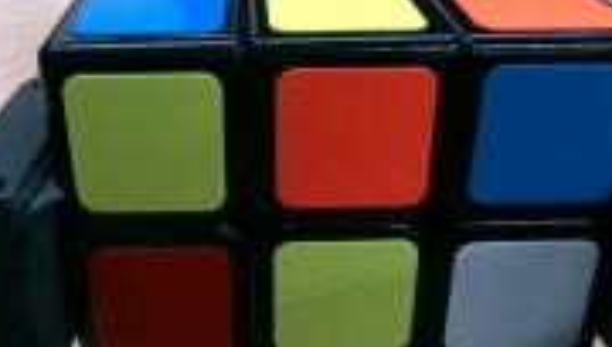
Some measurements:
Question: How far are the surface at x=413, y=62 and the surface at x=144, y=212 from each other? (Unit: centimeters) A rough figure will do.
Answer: 3 cm.

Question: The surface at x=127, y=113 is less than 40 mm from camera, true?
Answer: No.

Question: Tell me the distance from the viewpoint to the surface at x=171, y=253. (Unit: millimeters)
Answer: 80 mm.

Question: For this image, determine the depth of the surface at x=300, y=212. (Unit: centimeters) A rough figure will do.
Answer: 8 cm.

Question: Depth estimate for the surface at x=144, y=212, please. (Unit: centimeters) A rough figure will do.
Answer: 8 cm.

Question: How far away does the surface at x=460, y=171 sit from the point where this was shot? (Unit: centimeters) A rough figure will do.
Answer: 8 cm.

